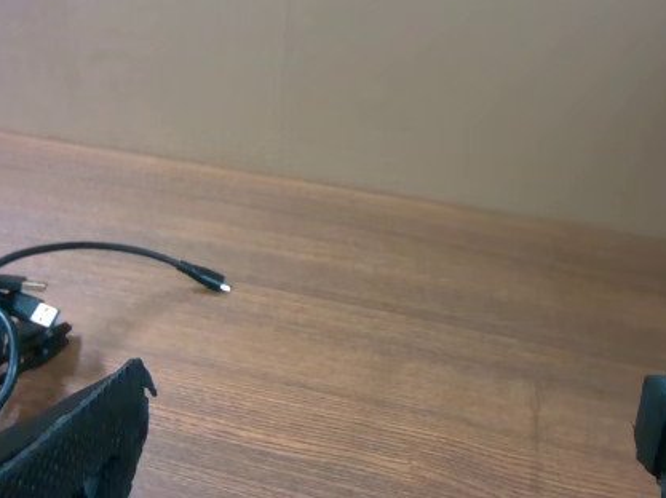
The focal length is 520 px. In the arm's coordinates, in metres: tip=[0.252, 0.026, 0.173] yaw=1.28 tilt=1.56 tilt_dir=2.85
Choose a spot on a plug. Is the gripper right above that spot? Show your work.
Plug: at (222, 286)
Where the gripper would land: below the image
Error right in the image ≈ -0.128 m
Error up in the image ≈ 0.284 m
Image right, in the arm's axes = (cos(yaw), sin(yaw)) = (cos(1.28), sin(1.28)) = (0.287, 0.958)
Image up, in the arm's axes = (-sin(yaw), cos(yaw)) = (-0.958, 0.287)
Move = error right × image right + error up × image up = -0.128 × (0.287, 0.958) + 0.284 × (-0.958, 0.287) = (-0.309, -0.041) m
Target = tip + move = (0.252, 0.026) + (-0.309, -0.041) = (-0.057, -0.015) m
Length of the move = √((-0.309)² + (-0.041)²) = 0.312 m
Lined up (within 0.02 m)? 0.312 ≥ 0.02, so no
